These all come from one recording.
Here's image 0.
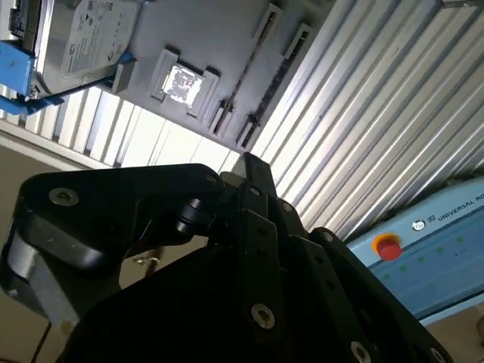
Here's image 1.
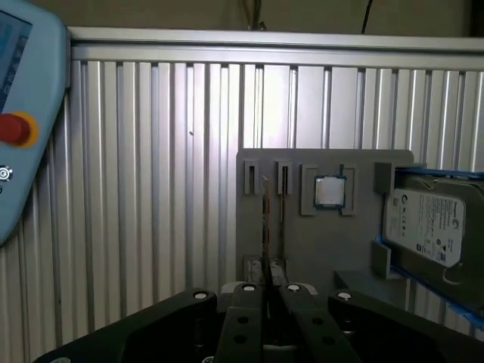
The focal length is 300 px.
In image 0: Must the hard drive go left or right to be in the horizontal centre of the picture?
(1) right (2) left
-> (1)
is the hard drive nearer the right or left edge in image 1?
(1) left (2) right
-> (2)
